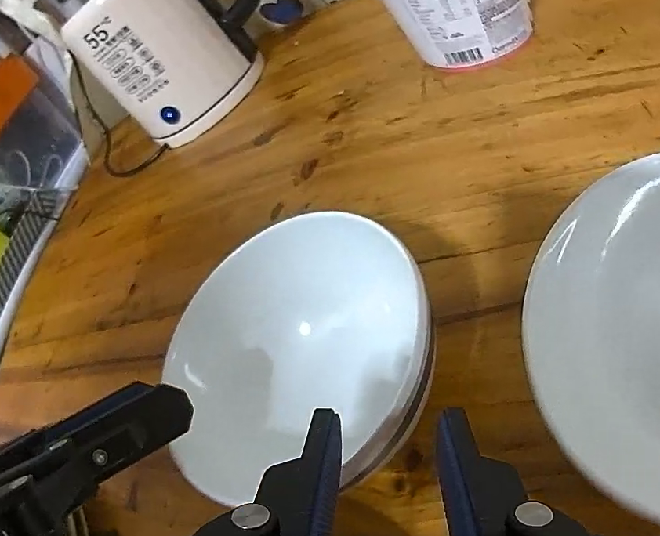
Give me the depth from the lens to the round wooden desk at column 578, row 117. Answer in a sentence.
The image puts the round wooden desk at column 578, row 117 at a depth of 22.6 centimeters.
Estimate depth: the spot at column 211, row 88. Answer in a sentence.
Relative to the camera, the spot at column 211, row 88 sits at a depth of 42.8 centimeters.
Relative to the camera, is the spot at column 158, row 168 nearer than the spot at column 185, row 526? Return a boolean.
False
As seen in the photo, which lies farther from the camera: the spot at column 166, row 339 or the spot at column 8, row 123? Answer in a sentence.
Between the spot at column 166, row 339 and the spot at column 8, row 123, the more distant from the lens is the spot at column 8, row 123.
